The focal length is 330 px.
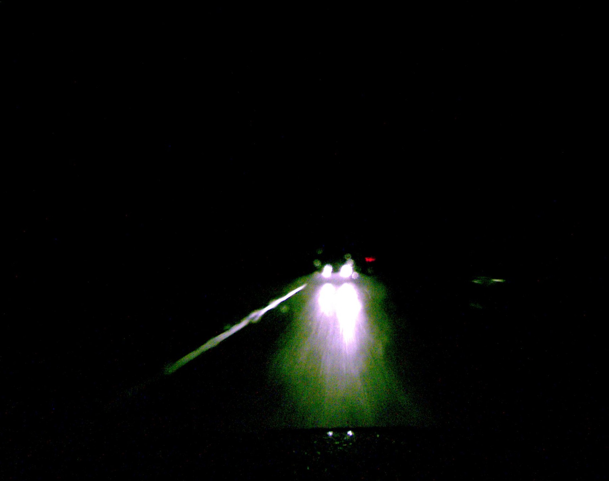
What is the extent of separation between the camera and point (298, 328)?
8342 millimetres

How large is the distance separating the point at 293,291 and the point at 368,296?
473 cm

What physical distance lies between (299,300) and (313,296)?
1605 mm

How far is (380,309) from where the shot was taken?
34.2 feet

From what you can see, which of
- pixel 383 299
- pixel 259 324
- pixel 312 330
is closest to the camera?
pixel 312 330

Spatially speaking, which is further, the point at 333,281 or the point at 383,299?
the point at 333,281

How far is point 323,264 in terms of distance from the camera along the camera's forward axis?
56.0m

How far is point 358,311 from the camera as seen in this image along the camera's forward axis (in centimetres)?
1023

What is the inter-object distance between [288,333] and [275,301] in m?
5.49

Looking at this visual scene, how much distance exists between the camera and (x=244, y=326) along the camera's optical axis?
8602 millimetres

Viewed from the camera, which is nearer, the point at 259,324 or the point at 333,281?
the point at 259,324

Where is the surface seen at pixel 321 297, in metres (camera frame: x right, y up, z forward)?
(0.77, -2.66, 14.91)

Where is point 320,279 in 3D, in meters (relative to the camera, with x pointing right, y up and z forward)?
(1.40, -3.52, 28.94)

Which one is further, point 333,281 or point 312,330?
point 333,281

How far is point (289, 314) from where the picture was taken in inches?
417

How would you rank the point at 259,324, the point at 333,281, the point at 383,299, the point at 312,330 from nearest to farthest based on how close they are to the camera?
the point at 312,330
the point at 259,324
the point at 383,299
the point at 333,281

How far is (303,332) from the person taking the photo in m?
7.66

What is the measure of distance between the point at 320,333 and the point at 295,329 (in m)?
0.91

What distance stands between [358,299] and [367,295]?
5.22ft

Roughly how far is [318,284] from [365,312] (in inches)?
557

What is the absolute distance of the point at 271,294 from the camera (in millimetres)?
17297

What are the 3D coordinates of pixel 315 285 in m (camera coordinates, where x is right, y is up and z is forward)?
(0.79, -3.19, 23.16)

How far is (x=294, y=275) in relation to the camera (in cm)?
3298
